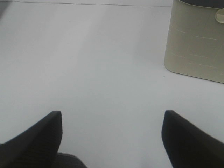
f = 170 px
Operator: to reach the beige bin at <196, 42> do the jaws go right? Format: JSON
Robot: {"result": true}
Operator: How far away does the beige bin at <196, 42> sit from the point where this was shot, in m? Format: JSON
Robot: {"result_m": 0.355}
